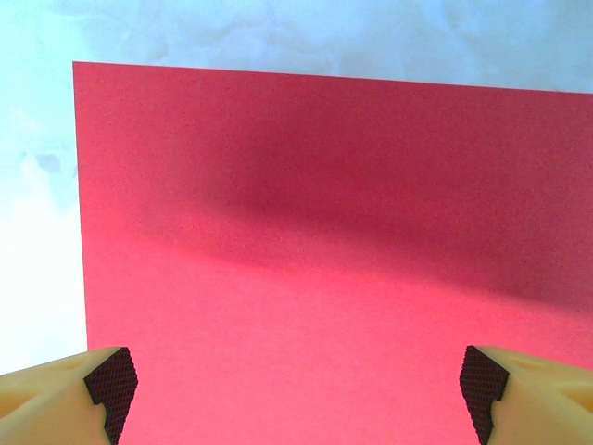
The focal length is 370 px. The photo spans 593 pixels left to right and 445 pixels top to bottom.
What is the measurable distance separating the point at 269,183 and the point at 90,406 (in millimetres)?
78

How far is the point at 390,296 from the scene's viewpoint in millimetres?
124

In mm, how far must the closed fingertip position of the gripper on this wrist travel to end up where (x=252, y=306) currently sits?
43

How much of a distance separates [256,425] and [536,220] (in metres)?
0.125

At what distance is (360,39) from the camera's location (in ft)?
0.355

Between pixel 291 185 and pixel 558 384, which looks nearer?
pixel 558 384

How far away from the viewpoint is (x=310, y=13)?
0.109 meters

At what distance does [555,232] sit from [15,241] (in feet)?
0.638

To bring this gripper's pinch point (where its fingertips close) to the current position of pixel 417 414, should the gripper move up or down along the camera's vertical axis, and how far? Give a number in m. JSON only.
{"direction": "down", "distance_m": 0.033}

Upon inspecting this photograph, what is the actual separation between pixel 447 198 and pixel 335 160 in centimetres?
3.7

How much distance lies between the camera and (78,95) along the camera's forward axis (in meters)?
0.126

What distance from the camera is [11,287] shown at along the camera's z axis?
148 mm

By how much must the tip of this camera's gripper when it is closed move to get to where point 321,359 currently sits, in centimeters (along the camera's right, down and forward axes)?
(0.9, 1.3, 4.0)

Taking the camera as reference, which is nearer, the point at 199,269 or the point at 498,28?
the point at 498,28

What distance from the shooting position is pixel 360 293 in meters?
0.125

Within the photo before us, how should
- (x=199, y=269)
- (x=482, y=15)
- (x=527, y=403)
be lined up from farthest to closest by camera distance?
(x=199, y=269), (x=482, y=15), (x=527, y=403)

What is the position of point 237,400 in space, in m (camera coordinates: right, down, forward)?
(-0.023, 0.068, 0.143)

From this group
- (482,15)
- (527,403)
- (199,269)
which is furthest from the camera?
(199,269)

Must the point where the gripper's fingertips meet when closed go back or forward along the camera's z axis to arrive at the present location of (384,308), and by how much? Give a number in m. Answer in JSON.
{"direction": "forward", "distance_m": 0.032}

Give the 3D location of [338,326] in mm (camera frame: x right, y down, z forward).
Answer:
(15, 35, 129)

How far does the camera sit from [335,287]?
0.414ft

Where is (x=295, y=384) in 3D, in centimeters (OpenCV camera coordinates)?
(-0.1, 5.9, 13.7)

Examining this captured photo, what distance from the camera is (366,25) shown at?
107 millimetres

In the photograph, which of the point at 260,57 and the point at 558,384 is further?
the point at 260,57

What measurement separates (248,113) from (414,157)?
0.179ft

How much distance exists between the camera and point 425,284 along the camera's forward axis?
0.121 metres
